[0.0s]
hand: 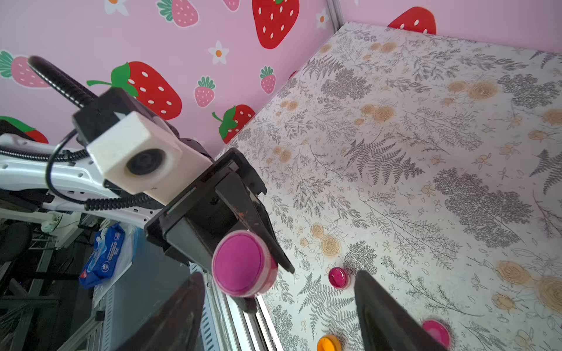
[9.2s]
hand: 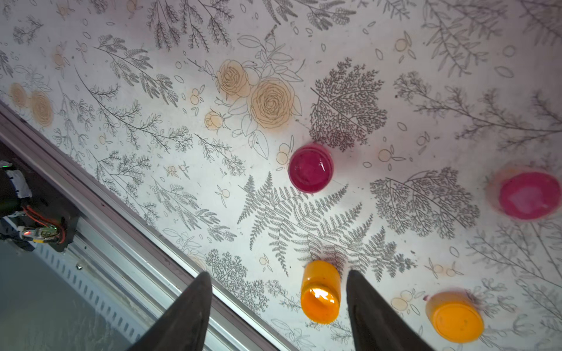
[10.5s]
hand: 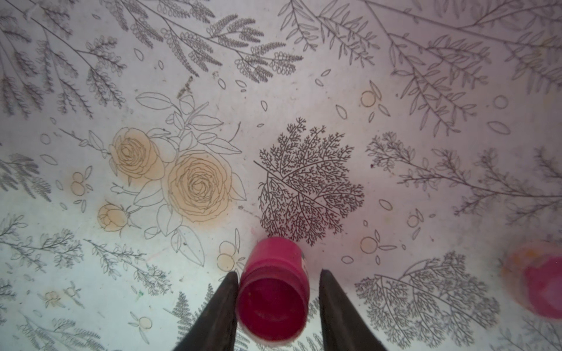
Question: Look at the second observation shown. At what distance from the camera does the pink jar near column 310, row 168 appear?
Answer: 13.4cm.

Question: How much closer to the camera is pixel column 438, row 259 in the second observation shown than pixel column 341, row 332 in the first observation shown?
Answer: 17.4cm.

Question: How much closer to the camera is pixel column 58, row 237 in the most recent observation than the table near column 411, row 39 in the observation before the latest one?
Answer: 2.3cm.

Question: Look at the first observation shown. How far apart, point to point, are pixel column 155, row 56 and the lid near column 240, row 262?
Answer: 65.2cm.

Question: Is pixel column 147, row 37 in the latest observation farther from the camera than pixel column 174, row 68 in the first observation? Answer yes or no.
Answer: No.

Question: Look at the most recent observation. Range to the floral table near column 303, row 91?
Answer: 9.9cm.

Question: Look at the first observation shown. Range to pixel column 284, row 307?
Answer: 39.6cm.

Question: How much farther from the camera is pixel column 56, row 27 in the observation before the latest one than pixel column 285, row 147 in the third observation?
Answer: 8.3cm.

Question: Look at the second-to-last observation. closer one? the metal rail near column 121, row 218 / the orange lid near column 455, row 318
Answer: The orange lid.

